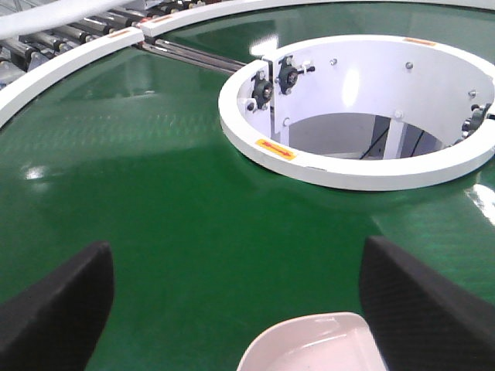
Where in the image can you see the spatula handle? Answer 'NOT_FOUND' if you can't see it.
NOT_FOUND
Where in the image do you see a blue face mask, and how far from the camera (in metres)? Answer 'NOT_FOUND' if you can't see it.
NOT_FOUND
Is the gap between the fingertips and the pale pinkish-beige plastic dustpan at (309, 345) smaller than 0.2 m? Yes or no? Answer 'NOT_FOUND' if you can't see it.
no
